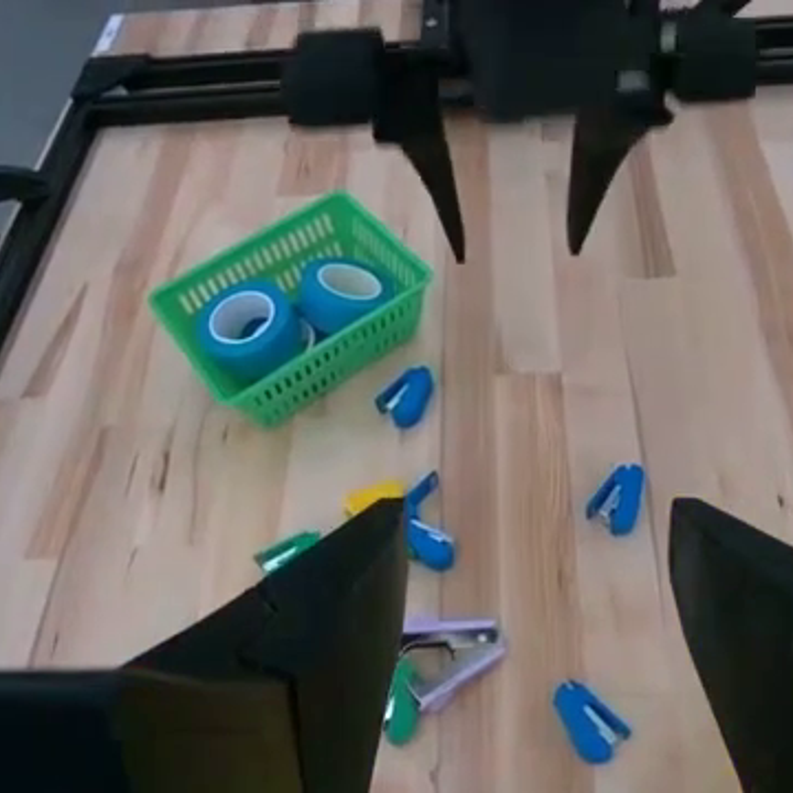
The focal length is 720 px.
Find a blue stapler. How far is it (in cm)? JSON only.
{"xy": [613, 505], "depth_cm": 40.6}
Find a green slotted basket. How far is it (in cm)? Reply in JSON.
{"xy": [329, 230], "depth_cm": 50.6}
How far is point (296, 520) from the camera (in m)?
0.43
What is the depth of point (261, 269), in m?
0.49
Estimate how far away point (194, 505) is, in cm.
43.7
